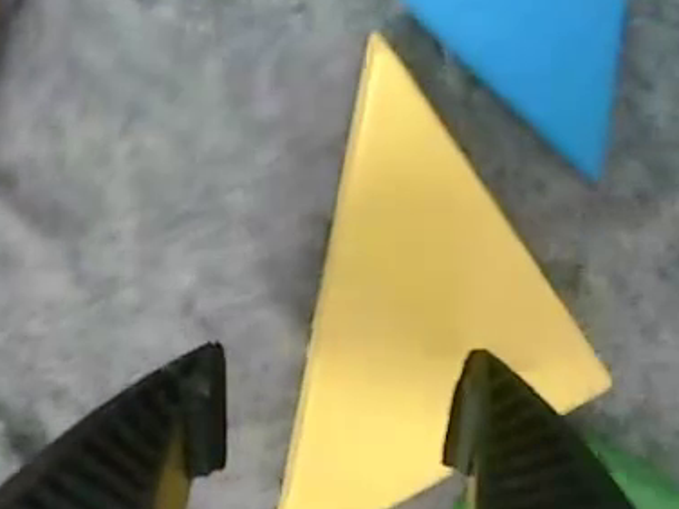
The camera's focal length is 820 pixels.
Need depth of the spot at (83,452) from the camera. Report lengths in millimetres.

132

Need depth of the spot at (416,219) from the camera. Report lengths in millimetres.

295

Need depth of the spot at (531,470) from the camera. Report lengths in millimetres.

137

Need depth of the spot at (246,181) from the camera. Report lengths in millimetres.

302

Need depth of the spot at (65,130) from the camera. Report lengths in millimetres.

288

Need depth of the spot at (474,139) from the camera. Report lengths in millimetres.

305

